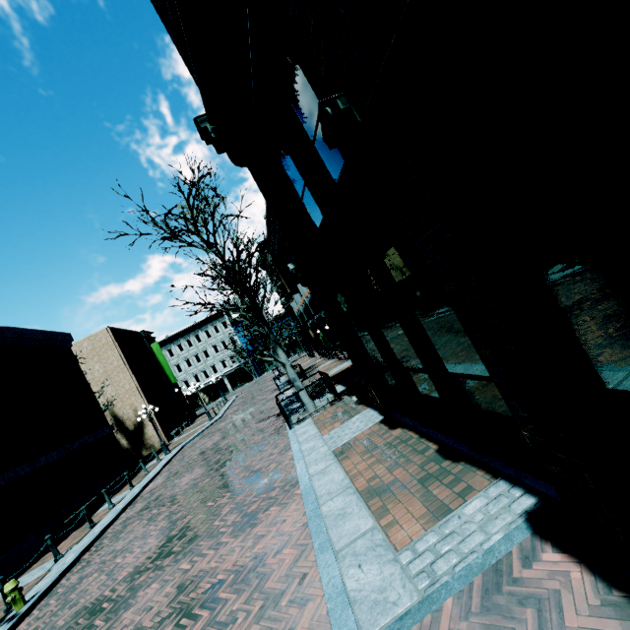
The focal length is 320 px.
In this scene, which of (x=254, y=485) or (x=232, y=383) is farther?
(x=232, y=383)

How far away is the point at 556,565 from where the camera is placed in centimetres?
268

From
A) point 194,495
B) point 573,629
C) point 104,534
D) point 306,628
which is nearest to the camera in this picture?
point 573,629

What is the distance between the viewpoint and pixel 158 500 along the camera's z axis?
1145 cm

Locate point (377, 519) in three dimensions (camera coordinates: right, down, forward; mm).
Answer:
(837, 2736, 4219)

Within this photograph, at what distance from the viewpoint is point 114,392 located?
2780 centimetres

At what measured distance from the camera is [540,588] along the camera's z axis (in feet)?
8.47

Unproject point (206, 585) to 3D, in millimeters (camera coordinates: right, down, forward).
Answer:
(-1731, 4299, 5012)

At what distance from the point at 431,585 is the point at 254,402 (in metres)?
23.1

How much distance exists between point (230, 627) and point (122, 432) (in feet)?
95.4

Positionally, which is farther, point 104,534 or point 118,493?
point 118,493

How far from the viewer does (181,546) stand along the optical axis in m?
6.82

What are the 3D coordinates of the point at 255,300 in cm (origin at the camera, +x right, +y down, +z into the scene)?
(-222, -53, 1174)

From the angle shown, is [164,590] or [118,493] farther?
[118,493]

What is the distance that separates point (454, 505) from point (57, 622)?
27.8ft

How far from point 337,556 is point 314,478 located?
2385 millimetres

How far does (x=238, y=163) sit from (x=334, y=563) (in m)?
8.23

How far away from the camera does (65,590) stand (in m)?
7.92

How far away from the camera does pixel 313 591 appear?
3.77m

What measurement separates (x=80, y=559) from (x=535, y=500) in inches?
501

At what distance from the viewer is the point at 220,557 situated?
220 inches

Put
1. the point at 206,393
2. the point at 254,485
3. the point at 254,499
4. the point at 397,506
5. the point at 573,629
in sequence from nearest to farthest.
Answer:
the point at 573,629
the point at 397,506
the point at 254,499
the point at 254,485
the point at 206,393

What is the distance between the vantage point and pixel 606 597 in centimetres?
231
